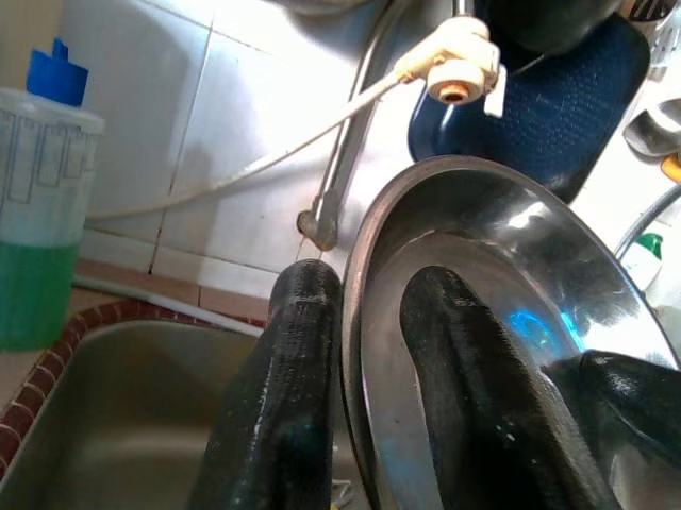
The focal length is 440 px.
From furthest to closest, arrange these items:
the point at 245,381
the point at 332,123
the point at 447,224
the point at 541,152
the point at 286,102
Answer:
the point at 541,152
the point at 286,102
the point at 332,123
the point at 447,224
the point at 245,381

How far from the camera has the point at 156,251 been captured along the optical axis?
476 mm

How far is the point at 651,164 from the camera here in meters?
0.609

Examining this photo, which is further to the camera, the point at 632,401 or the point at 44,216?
the point at 44,216

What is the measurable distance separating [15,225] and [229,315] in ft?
0.739

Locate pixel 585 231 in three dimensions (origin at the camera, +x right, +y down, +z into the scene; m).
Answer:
(0.108, -0.011, 0.188)

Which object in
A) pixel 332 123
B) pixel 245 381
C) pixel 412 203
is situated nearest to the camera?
pixel 245 381

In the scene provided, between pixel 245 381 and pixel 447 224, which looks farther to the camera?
pixel 447 224

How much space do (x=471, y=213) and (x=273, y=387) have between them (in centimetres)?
14.0

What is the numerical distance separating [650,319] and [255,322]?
1.189ft

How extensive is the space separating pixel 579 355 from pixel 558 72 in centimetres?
41.7

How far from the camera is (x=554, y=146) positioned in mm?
530

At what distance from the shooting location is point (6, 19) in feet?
0.850

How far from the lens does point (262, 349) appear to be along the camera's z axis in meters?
0.070

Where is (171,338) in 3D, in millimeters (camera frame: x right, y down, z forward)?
(-168, 81, 414)

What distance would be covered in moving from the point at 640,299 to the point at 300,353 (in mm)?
183

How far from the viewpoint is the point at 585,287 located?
0.642 feet

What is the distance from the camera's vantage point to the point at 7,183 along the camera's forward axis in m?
0.257

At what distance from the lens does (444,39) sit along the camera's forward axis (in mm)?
304

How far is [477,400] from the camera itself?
0.199ft

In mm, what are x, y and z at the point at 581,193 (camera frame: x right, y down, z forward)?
(341, -89, 606)

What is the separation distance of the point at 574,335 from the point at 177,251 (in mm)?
413

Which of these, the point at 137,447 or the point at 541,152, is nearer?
the point at 137,447
